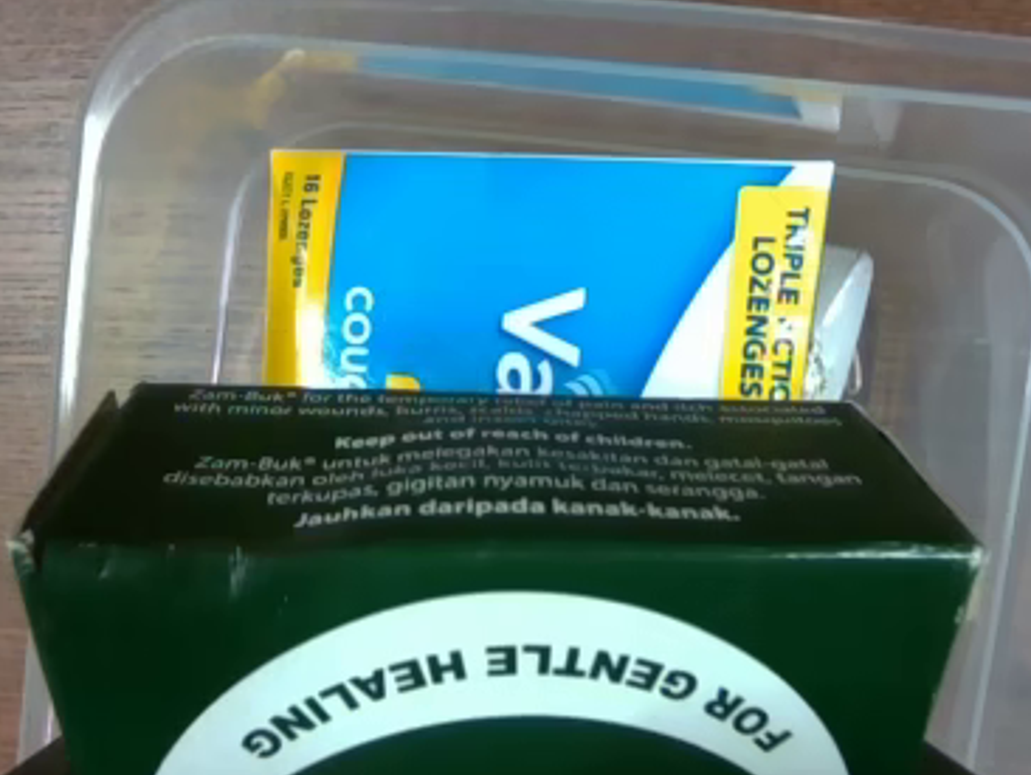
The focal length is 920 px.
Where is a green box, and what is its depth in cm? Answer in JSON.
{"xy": [485, 643], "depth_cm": 6.2}
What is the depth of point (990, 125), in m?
0.19
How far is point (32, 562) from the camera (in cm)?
5.8
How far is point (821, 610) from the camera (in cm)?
6.2
